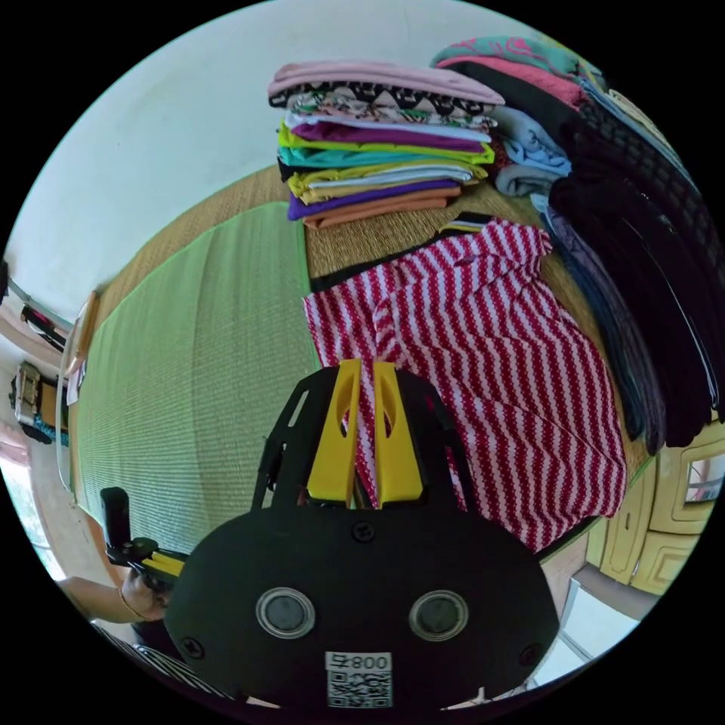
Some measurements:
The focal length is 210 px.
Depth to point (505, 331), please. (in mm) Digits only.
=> 279
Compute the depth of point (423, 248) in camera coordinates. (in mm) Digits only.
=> 318
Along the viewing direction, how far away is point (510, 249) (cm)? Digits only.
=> 26.4
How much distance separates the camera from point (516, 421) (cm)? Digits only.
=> 25.1
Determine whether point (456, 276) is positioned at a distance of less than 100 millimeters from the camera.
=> nope
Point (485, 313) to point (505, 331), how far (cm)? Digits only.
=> 4.3
